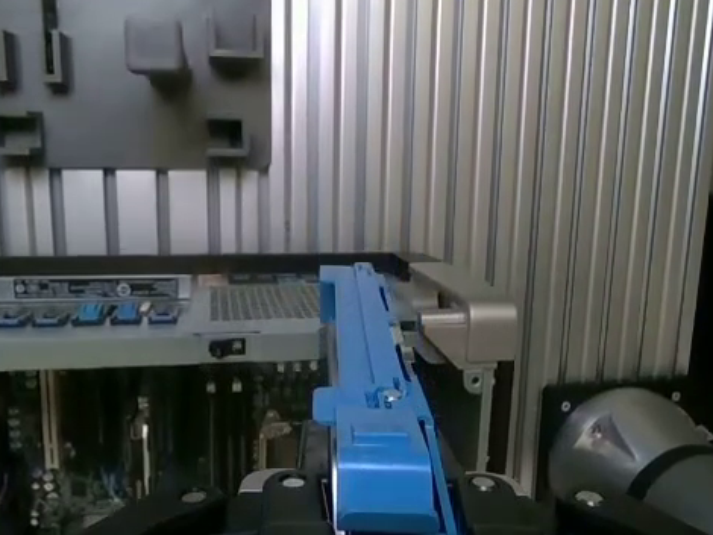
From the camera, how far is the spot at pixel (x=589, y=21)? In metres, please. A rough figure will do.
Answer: 0.53 metres
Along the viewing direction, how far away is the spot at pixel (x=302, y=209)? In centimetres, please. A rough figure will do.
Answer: 49 centimetres
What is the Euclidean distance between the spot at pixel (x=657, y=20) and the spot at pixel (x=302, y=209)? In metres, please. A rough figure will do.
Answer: 0.36 metres
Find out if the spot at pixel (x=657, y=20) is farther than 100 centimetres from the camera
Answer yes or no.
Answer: no
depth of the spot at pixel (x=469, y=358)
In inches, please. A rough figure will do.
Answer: 14 inches
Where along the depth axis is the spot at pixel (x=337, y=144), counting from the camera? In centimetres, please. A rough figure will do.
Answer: 49 centimetres
